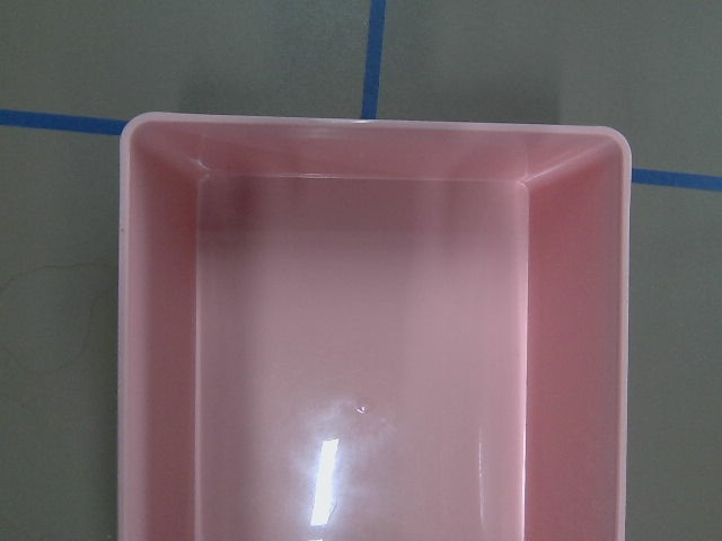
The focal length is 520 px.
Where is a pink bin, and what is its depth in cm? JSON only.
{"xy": [375, 310], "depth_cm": 35.1}
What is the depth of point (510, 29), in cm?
35.7
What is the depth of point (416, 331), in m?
0.353
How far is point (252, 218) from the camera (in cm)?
34.4
